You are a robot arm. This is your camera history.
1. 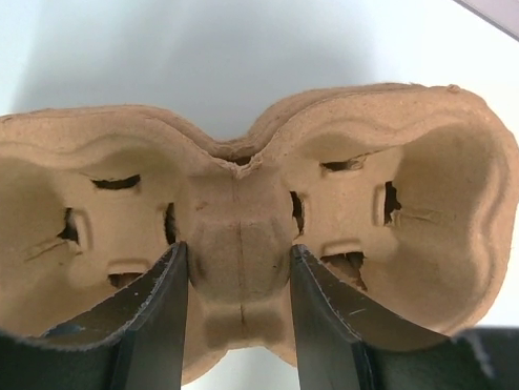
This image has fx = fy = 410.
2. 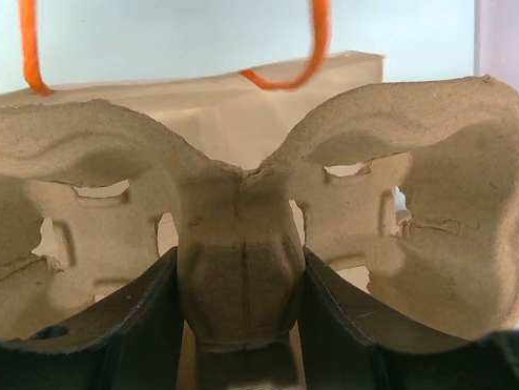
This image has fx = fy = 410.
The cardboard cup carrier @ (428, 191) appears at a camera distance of 16.5 cm.
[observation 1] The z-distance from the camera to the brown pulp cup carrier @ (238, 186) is 13.7 cm.
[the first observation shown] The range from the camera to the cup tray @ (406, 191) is 18.8 cm.
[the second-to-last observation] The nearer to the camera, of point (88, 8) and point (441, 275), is point (441, 275).
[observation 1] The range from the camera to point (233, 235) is 14.0 cm.
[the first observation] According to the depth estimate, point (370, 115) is 13.6 cm from the camera.
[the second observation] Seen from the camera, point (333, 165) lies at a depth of 15.4 cm.
